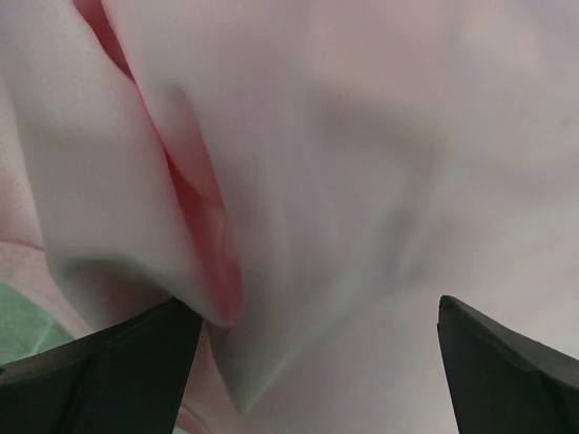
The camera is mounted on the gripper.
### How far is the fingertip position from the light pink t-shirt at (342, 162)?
about 2.2 inches

